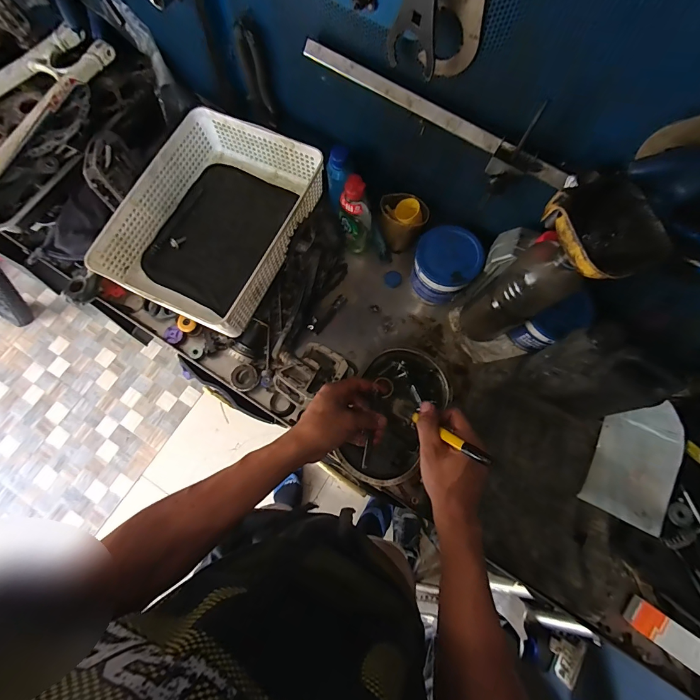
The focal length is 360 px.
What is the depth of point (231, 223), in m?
0.546
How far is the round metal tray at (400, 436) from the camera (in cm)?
57.7
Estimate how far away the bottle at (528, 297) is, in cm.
52.1
